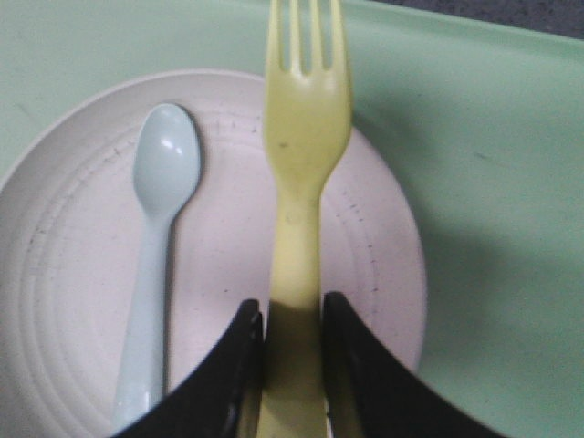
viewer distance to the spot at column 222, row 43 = 9.2 in
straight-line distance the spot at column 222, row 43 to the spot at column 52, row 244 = 5.2 in
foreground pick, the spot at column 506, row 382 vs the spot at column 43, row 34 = the spot at column 506, row 382
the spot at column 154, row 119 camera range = 8.9 in
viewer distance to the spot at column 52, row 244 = 8.9 in
